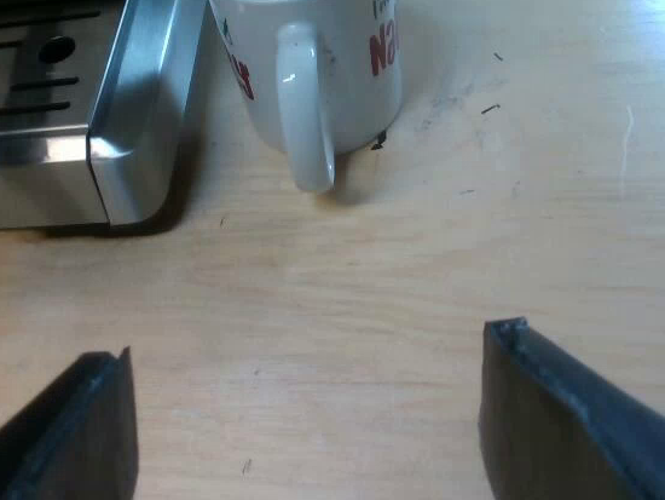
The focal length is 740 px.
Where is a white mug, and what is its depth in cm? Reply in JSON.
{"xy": [308, 28], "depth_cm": 29.5}
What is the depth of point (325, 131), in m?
0.298
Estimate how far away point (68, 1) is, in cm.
38.1
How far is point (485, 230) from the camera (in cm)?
32.2
